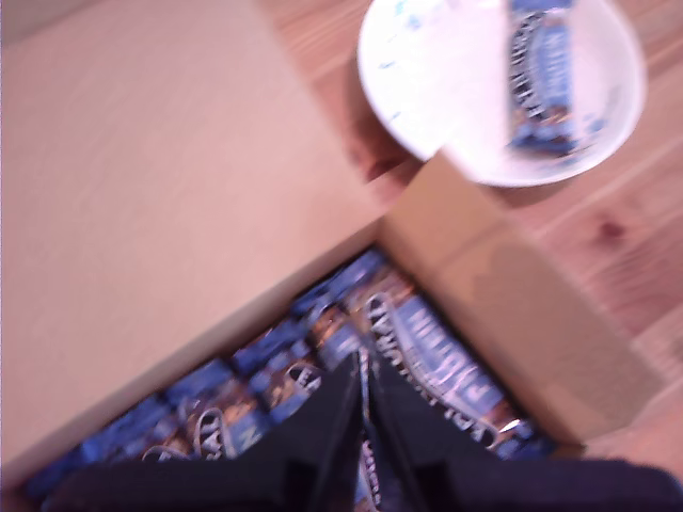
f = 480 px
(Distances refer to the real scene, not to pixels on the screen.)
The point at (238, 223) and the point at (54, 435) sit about 119 mm from each other.
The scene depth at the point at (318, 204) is 229 mm.
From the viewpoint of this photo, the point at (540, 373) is 214 mm away.
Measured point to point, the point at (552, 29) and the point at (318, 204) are 243 mm apart.
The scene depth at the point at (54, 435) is 206 mm.
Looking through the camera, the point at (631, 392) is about 189 mm away.
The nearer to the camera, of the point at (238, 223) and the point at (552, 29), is the point at (238, 223).
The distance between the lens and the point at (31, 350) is 197 mm.
